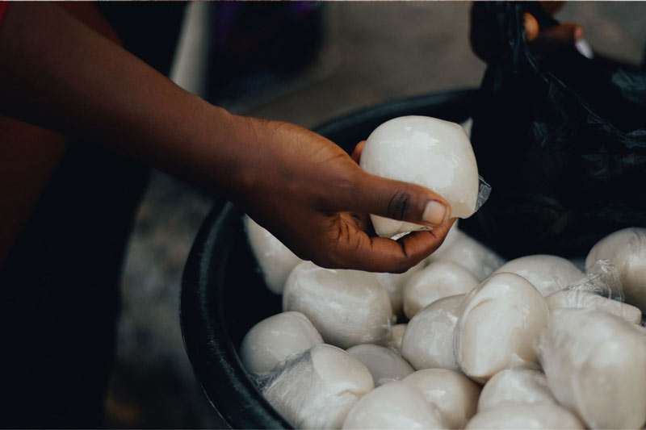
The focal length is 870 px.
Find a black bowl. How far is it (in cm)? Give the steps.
Pixel: (243, 285)
Edge pixels: (195, 370), (429, 94)
Apparent span = sqrt((429 - 195)^2 + (370 - 94)^2) = 362 px
True span ≈ 26.7 cm
Depth = focal length * true span / apparent span = 870 * 26.7 / 362 = 64.2 cm
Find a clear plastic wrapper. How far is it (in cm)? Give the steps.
Pixel: (425, 164)
Edge pixels: (368, 137), (484, 198)
Apparent span = sqrt((484 - 368)^2 + (198 - 137)^2) = 131 px
True span ≈ 8.8 cm
Depth = focal length * true span / apparent span = 870 * 8.8 / 131 = 58.4 cm
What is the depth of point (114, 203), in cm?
81.2
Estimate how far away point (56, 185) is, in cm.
71.9
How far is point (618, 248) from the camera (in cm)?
62.0
